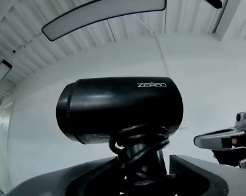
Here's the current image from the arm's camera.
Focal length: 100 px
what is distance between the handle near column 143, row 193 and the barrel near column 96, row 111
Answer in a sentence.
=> It's about 0.091 meters.
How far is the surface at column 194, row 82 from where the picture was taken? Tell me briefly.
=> Close to 0.796 meters.
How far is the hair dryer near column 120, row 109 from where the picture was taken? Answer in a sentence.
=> The depth is 0.096 meters.
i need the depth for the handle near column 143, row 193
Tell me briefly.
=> Roughly 0.067 meters from the viewpoint.
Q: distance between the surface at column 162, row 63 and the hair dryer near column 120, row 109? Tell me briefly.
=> Looks like 1.049 meters.
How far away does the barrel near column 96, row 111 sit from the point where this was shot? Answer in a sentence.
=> The camera is 0.098 meters from the barrel near column 96, row 111.
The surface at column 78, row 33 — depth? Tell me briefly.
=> Around 1.204 meters.
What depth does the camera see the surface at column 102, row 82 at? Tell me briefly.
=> Close to 0.111 meters.
